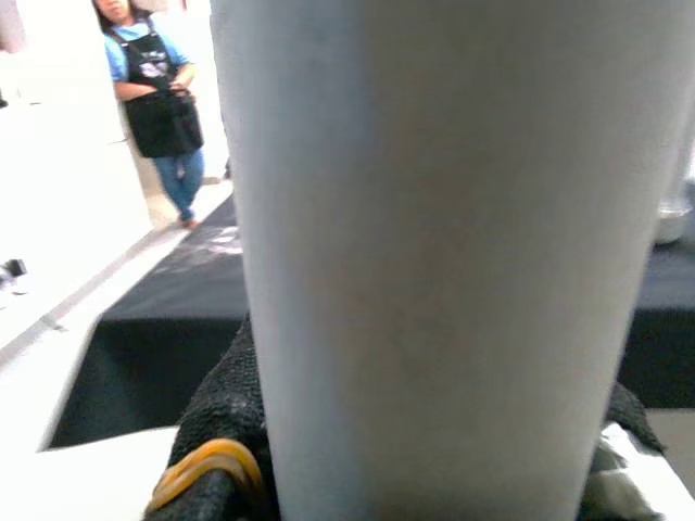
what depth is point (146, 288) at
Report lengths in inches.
17.4 in
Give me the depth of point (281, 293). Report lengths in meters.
0.054 m
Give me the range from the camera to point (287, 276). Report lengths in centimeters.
5.2 cm
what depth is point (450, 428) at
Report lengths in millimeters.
52 mm
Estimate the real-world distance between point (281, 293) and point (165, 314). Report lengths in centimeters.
37.0 cm
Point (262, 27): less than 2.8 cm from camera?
No
